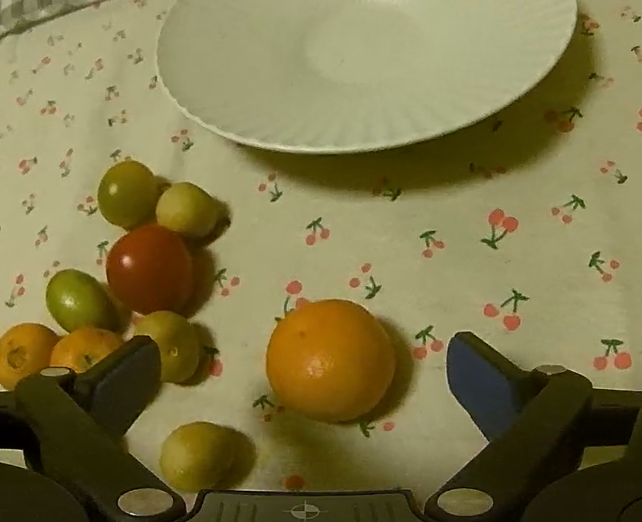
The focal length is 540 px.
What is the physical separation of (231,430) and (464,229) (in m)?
0.119

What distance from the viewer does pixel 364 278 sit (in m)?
0.213

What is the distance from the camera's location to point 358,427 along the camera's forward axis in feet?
0.606

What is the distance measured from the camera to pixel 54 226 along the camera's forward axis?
10.46 inches

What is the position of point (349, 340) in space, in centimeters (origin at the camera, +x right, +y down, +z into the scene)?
(0.9, 2.5, 17.1)

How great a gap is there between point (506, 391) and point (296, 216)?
151 mm

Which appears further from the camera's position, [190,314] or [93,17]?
[93,17]

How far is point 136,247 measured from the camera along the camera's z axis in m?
0.212

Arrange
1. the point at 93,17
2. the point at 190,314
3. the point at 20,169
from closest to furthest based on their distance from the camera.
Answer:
the point at 190,314, the point at 20,169, the point at 93,17

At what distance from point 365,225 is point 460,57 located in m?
0.098

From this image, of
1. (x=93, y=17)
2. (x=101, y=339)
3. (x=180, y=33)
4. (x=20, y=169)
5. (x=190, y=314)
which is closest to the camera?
(x=101, y=339)

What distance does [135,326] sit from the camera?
0.228 m

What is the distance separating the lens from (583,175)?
0.690 feet

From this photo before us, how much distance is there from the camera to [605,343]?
0.176 meters

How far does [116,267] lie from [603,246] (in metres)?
0.195

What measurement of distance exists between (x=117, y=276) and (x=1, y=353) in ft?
0.206

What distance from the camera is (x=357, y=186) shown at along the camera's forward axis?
23.3 centimetres

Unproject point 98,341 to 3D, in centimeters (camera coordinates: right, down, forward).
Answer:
(-8.5, 3.2, 19.6)

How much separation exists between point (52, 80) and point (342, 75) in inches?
8.43

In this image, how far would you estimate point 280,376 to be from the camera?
177 millimetres

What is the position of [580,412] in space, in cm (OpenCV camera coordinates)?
(4.2, 2.5, 7.9)

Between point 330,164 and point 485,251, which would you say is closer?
point 485,251

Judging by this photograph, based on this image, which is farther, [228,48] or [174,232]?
[228,48]
